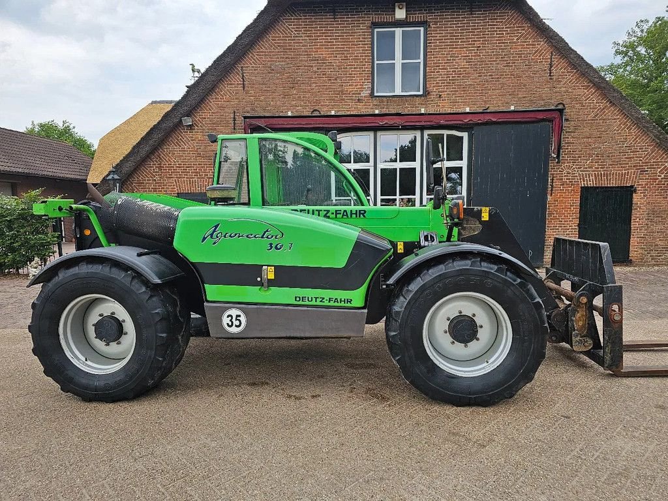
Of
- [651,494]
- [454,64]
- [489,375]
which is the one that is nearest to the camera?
[651,494]

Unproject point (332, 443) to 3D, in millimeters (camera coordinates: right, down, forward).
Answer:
(-10, 1236, 2689)

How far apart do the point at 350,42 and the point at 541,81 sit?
487cm

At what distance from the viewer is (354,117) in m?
10.7

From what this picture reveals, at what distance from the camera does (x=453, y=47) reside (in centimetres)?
1055

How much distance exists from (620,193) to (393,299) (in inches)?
406

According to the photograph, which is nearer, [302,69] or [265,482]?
[265,482]

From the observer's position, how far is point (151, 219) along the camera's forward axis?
3633mm

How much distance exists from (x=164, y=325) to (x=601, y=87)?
453 inches

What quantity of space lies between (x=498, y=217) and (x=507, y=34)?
842cm

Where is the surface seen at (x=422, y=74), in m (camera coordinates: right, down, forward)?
(2.25, -4.48, 10.73)

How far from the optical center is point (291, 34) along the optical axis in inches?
421

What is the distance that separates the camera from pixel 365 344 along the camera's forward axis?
15.4 ft

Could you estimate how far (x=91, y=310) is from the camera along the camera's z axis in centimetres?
347

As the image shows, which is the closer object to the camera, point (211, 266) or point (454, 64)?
point (211, 266)

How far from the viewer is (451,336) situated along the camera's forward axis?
3.23 metres

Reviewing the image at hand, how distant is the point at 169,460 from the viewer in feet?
8.32

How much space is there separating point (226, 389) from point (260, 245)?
4.20 ft

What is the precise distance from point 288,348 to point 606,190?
10.0 metres

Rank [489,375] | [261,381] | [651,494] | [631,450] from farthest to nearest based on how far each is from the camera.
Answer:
[261,381] > [489,375] > [631,450] > [651,494]

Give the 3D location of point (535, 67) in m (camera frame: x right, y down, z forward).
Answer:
(5.00, -4.55, 10.45)

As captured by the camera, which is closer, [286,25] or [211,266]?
[211,266]

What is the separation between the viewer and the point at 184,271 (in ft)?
12.2
